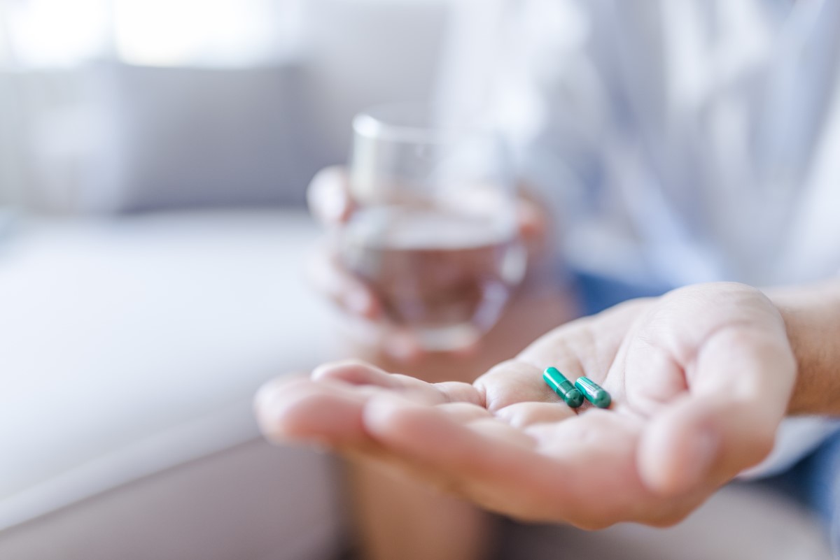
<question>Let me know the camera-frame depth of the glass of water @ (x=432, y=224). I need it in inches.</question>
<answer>16.9 inches</answer>
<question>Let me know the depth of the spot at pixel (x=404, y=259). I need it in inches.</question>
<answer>16.3 inches</answer>
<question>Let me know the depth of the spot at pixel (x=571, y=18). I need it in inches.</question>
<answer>24.5 inches</answer>
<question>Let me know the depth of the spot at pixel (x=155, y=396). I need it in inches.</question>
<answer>22.9 inches</answer>
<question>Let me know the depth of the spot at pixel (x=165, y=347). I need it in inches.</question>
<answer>23.9 inches</answer>
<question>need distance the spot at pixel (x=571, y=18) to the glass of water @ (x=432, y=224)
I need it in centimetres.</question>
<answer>24.7 centimetres</answer>
